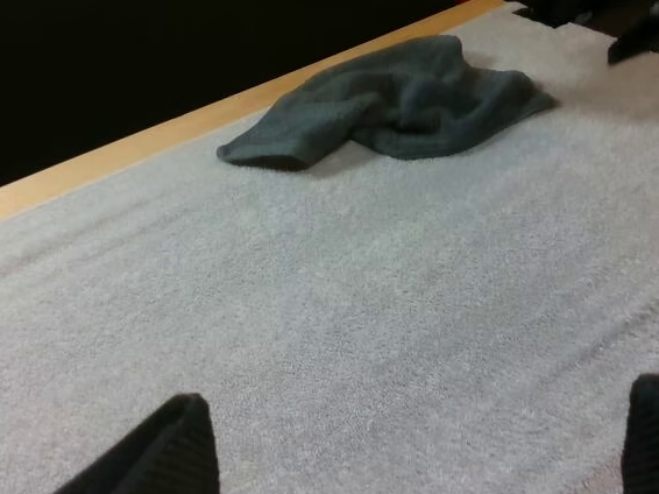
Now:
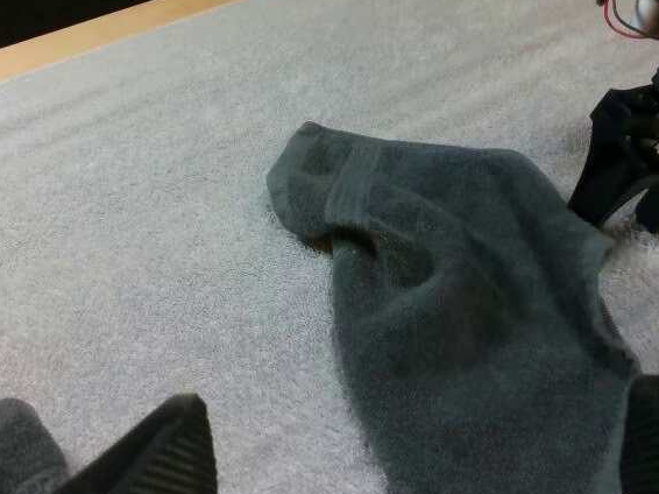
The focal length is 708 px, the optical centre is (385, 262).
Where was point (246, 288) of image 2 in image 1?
[286, 387]
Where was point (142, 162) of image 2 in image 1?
[183, 268]
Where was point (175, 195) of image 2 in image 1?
[215, 298]
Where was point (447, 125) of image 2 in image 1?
[472, 213]
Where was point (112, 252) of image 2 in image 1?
[157, 358]
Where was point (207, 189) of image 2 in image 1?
[245, 291]
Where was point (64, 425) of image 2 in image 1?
out of view
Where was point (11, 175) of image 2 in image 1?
[60, 289]
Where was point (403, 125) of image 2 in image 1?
[429, 216]
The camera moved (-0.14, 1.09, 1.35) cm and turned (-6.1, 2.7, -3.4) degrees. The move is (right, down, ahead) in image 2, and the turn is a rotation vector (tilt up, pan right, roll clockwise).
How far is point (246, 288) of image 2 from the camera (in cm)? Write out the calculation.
Same point in image 1: (286, 387)
Lens distortion: small
With the camera's turn undone = (286, 387) rotated by (6.1, -2.7, 3.4) degrees = (248, 304)
Disparity in y = 304 - 288 = 16 px
Pixels from centre = 304 - 262 = 42 px
Depth = (focal length * move down - pixels from centre * move ahead) / disparity = (708 * 1.09 - 42 * 1.35) / 16 = (771.72 - 56.7) / 16 = 715.02 / 16 = 44.7 cm
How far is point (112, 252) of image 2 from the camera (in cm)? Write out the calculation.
Same point in image 1: (157, 358)
Lens distortion: small
With the camera's turn undone = (157, 358) rotated by (6.1, -2.7, 3.4) degrees = (118, 268)
Disparity in y = 268 - 252 = 16 px
Pixels from centre = 268 - 262 = 6 px
Depth = (focal length * move down - pixels from centre * move ahead) / disparity = (708 * 1.09 - 6 * 1.35) / 16 = (771.72 - 8.1) / 16 = 763.62 / 16 = 47.7 cm
